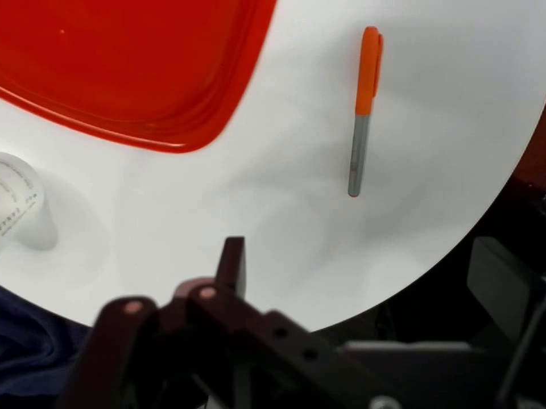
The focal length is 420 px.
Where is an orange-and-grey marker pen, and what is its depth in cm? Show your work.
Position in the image: (364, 108)
Edges: (355, 197), (374, 27)
Apparent size = sqrt((374 - 355)**2 + (197 - 27)**2) = 171 px
True size ~ 14.3 cm
Depth = focal length * true size / apparent size = 420 * 14.3 / 171 = 35.1 cm
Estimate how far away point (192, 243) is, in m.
0.416
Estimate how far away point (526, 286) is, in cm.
12.6
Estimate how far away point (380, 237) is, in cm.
40.3
